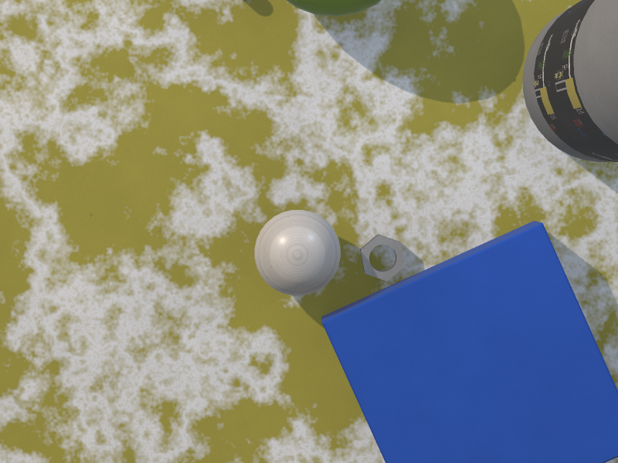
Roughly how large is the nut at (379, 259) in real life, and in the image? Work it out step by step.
Physical size ~ 2.2 cm
Opposite edges: (365, 272), (400, 242)
Size in pixels = sqrt((400 - 365)**2 + (272 - 242)**2) = 46 px
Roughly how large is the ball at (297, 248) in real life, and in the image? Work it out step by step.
Physical size ~ 3.9 cm
Opposite edges: (297, 210), (297, 295)
Size in pixels = 295 - 210 = 85 px
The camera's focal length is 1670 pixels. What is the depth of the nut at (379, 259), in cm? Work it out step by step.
Depth = focal length * physical size / size in pixels = 1670 * 2.2 / 46 = 79.9 cm
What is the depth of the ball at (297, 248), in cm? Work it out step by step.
Depth = focal length * physical size / size in pixels = 1670 * 3.9 / 85 = 76.6 cm
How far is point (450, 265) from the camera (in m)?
0.760
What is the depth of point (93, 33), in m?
0.786
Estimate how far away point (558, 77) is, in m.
0.676
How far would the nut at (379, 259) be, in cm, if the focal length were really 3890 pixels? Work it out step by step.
Depth = focal length * physical size / size in pixels = 3890 * 2.2 / 46 = 186.0 cm
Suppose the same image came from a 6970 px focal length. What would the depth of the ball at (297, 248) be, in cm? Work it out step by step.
Depth = focal length * physical size / size in pixels = 6970 * 3.9 / 85 = 319.8 cm
